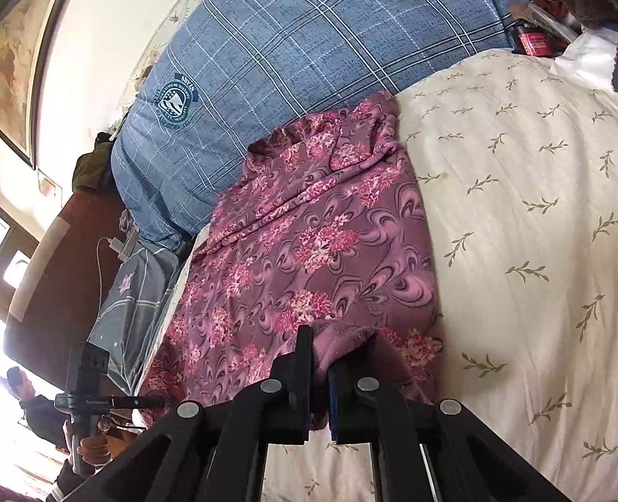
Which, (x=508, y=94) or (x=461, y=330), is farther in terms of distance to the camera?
(x=508, y=94)

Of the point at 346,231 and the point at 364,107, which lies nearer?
the point at 346,231

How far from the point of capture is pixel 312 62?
1.184ft

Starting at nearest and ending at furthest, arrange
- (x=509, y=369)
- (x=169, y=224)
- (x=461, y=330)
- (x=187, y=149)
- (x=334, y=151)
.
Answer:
(x=509, y=369) → (x=461, y=330) → (x=334, y=151) → (x=187, y=149) → (x=169, y=224)

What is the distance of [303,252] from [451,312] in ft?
0.498

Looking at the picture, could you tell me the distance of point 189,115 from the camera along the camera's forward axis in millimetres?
491

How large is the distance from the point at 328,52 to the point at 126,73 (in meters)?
0.719

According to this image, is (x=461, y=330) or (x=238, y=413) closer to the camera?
(x=238, y=413)

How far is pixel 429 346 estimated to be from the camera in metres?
0.133

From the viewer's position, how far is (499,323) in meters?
0.115

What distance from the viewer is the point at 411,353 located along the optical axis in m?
0.137

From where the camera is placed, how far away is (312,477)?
0.144 m

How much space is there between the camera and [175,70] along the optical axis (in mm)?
435

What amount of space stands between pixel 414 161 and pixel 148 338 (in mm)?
695

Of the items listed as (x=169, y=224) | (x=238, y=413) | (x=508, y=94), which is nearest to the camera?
(x=238, y=413)

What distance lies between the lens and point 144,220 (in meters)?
0.724

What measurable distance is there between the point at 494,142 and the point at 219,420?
24.3 centimetres

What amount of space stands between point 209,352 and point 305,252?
17.0cm

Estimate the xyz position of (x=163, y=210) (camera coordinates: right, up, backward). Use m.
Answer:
(-0.416, 0.118, -0.685)

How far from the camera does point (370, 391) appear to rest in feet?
0.239

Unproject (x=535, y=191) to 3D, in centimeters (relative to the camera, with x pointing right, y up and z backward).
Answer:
(14.5, 4.0, -12.4)

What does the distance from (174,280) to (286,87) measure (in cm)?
56.3

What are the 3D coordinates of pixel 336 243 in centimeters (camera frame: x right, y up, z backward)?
(2.3, 0.6, -23.0)
